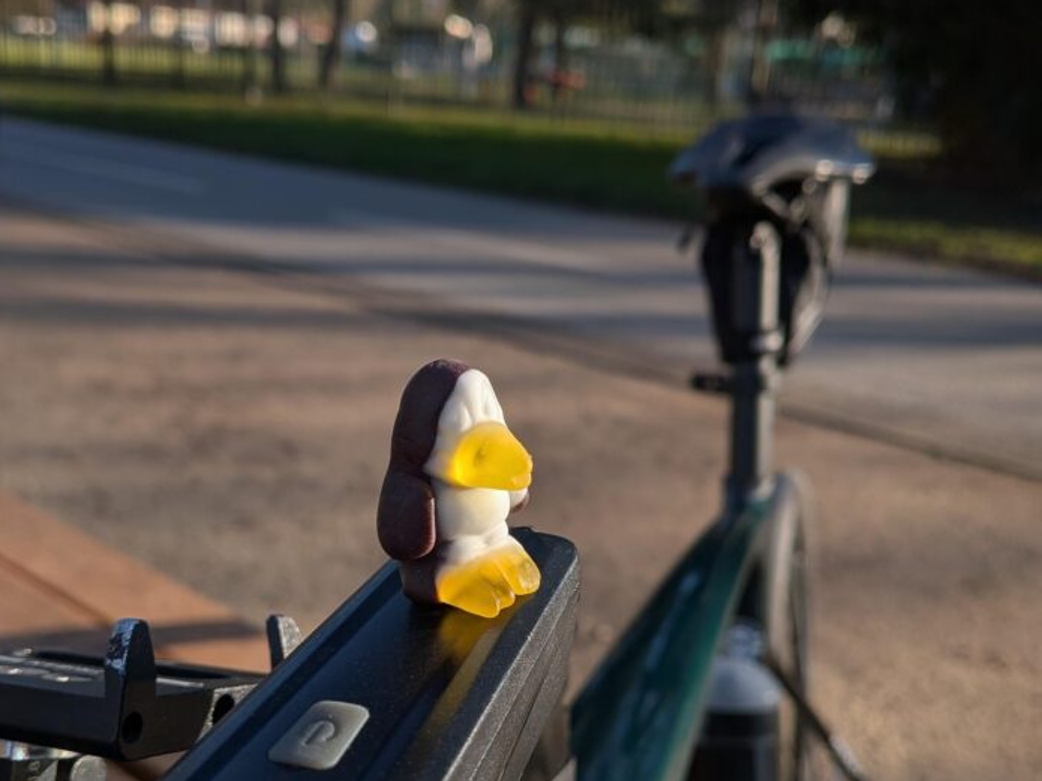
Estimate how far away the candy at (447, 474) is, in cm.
18.4
